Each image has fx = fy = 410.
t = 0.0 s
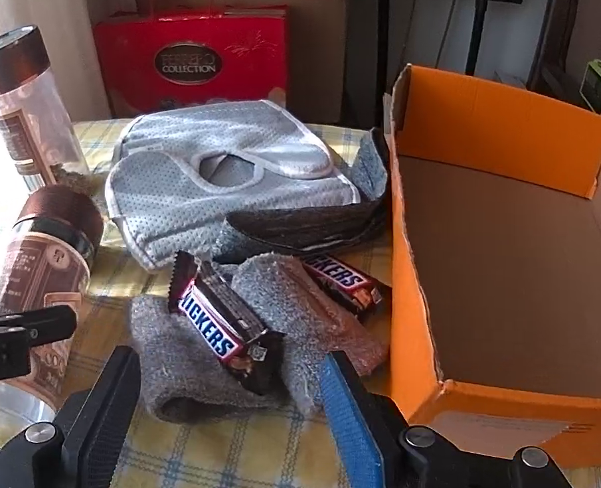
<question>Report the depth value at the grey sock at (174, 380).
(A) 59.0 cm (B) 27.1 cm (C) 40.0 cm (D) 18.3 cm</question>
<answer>(D)</answer>
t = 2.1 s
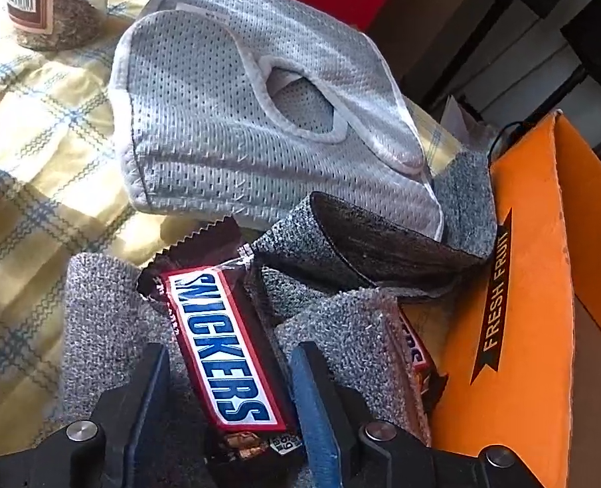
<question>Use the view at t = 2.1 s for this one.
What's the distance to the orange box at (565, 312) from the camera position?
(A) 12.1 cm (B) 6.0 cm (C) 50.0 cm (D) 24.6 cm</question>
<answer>(A)</answer>
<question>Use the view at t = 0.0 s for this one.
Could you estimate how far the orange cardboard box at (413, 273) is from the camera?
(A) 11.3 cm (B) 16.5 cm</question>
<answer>(B)</answer>
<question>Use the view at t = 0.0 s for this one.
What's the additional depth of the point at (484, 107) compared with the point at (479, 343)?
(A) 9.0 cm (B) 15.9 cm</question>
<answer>(A)</answer>
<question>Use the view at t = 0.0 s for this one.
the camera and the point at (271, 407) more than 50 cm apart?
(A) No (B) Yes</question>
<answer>(A)</answer>
